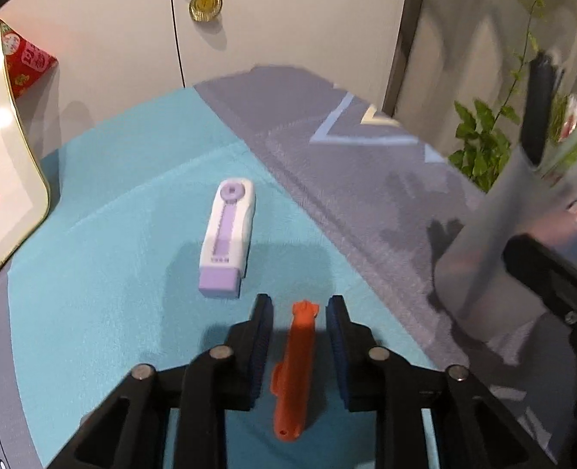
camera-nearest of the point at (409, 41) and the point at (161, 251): the point at (161, 251)
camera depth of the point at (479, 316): 0.102 metres
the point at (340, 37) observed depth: 0.470 metres
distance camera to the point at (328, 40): 0.468 metres
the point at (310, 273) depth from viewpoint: 0.143 metres
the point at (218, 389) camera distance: 0.065 metres
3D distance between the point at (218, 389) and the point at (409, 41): 0.827 metres
